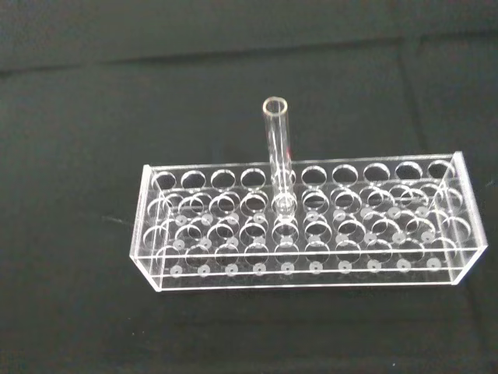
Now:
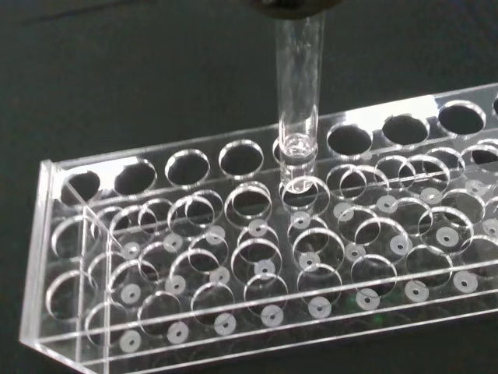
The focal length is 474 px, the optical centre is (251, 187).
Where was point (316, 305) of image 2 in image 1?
[285, 267]
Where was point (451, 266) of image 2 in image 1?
[360, 251]
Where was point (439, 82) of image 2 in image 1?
[392, 139]
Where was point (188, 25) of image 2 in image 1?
[235, 71]
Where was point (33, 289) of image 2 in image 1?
[137, 232]
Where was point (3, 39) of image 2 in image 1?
[108, 62]
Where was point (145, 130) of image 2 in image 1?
[198, 144]
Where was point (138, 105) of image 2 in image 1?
[195, 125]
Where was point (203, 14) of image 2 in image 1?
[246, 65]
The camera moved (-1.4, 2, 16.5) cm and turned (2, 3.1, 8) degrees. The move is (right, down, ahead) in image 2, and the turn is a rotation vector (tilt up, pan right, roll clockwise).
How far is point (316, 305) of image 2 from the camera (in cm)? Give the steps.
Match in image 1: (285, 267)
Lens distortion: small
Corrected for the turn = (285, 267) rotated by (-2, -3.1, -8) degrees = (271, 280)
Shift in x = 271 - 316 = -45 px
Pixels from centre = 271 - 251 = 20 px
Depth = (focal length * move right - pixels from centre * move ahead) / shift = (474 * (-1.4) - 20 * 16.5) / (-45) = (-663.6 - 330) / (-45) = -993.6 / (-45) = 22.1 cm
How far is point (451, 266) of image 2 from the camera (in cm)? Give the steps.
Match in image 1: (360, 251)
Lens distortion: small
Corrected for the turn = (360, 251) rotated by (-2, -3.1, -8) degrees = (343, 253)
Shift in x = 343 - 451 = -108 px
Pixels from centre = 343 - 251 = 92 px
Depth = (focal length * move right - pixels from centre * move ahead) / shift = (474 * (-1.4) - 92 * 16.5) / (-108) = (-663.6 - 1518) / (-108) = -2181.6 / (-108) = 20.2 cm
